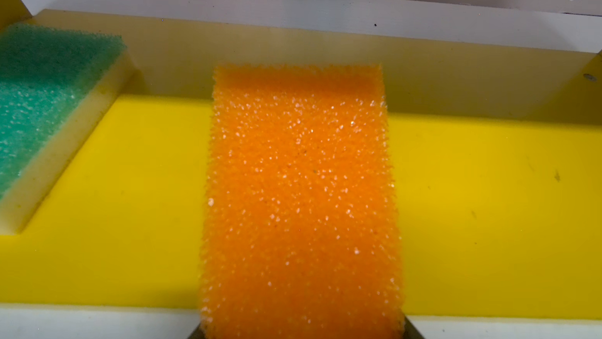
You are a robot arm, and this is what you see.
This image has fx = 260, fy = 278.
### Is moving up or moving down in the wrist cam view what aims the gripper at the orange-topped sponge at (300, 191)? Tell me briefly.
Direction: up.

### Point to the yellow bottom board.
(495, 203)

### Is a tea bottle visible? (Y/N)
N

### How far is the green-topped sponge beyond where the jaws currently end, along the gripper axis? Round it. Tell me briefly.
The green-topped sponge: 2 inches.

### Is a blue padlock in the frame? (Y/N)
N

